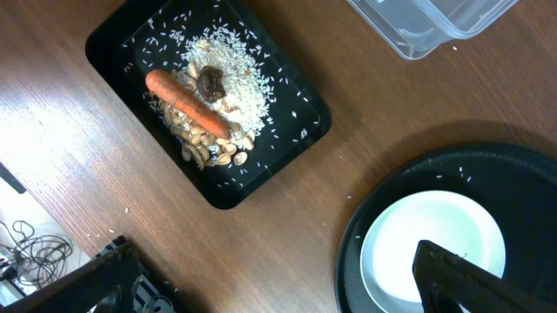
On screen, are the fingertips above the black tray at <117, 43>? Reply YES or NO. NO.
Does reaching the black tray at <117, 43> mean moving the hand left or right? left
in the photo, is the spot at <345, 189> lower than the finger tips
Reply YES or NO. NO.
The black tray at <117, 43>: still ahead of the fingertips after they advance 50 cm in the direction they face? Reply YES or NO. NO.
